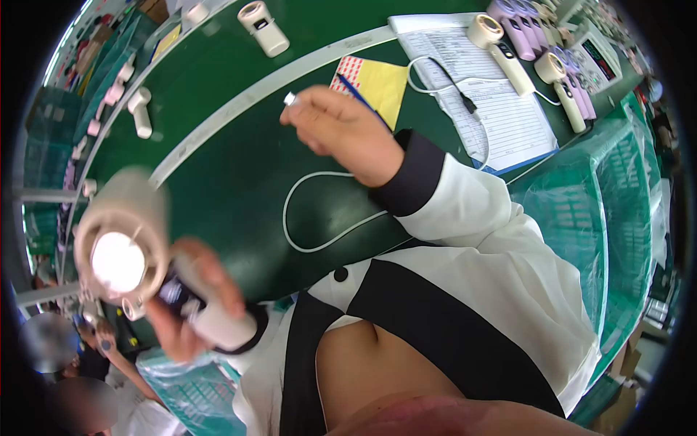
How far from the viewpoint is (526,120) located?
10.21 inches

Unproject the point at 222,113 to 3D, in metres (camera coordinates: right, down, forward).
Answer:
(-0.217, -0.188, 0.312)

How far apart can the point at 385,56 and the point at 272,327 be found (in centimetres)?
43.1

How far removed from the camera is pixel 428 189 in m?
0.205

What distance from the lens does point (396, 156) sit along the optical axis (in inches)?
7.20

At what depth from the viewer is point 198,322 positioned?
12.4 centimetres

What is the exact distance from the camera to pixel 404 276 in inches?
8.18

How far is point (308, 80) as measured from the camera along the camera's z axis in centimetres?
29.7

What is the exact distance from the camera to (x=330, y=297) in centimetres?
24.7

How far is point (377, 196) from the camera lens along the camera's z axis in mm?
236

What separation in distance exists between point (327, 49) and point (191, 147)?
296 mm

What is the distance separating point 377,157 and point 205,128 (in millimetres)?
333

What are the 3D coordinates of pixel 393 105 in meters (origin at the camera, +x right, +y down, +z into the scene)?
(0.066, -0.165, 0.284)

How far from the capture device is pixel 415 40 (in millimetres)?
272

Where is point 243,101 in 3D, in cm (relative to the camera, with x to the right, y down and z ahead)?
(-17.3, -20.1, 30.6)
